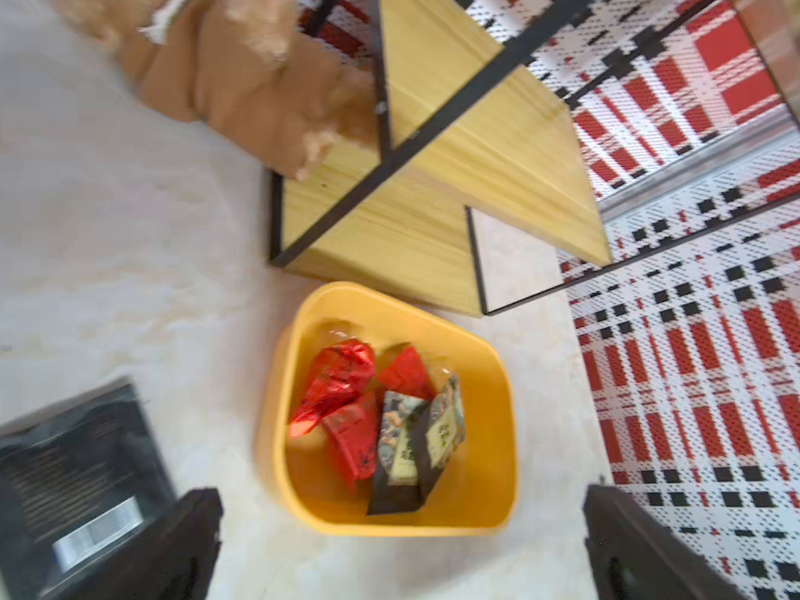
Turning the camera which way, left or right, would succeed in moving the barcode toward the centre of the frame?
Left.
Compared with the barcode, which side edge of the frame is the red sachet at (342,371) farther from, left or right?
Left.
